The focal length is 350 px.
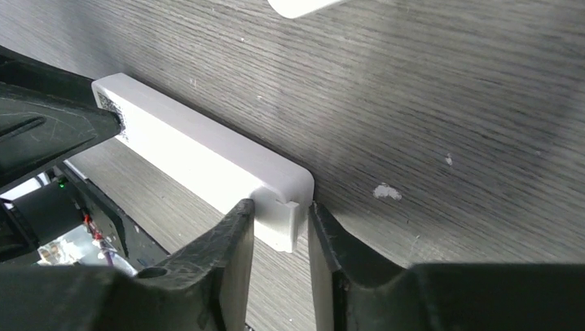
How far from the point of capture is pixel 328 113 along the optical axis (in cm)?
12.6

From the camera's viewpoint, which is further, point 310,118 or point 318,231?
point 310,118

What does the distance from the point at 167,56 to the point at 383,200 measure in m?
0.126

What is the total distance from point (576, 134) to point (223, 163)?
116 mm

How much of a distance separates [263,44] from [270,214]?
0.065 meters

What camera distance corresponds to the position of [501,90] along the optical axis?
0.088m

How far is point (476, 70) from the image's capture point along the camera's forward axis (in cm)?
8.9

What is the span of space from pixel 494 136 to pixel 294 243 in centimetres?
8.3

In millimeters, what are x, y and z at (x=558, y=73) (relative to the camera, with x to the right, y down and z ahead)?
(60, -20, 79)

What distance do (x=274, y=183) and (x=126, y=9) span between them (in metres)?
0.127

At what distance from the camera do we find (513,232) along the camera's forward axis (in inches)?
4.02

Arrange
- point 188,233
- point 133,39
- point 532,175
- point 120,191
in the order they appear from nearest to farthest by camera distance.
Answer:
1. point 532,175
2. point 133,39
3. point 188,233
4. point 120,191

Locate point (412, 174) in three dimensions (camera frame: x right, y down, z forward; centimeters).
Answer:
(3.9, 0.3, 11.6)

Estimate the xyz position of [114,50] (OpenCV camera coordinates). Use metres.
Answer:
(-0.107, -0.069, 0.210)

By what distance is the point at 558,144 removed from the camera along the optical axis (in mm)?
85

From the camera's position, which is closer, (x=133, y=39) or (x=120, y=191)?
(x=133, y=39)

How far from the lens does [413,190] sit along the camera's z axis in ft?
0.388

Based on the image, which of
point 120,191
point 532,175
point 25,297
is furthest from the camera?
point 120,191

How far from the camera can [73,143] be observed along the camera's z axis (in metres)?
0.190

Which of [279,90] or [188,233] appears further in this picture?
[188,233]

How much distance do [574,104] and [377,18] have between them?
52mm

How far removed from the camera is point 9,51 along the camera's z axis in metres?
0.200

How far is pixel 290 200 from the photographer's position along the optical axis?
136 millimetres
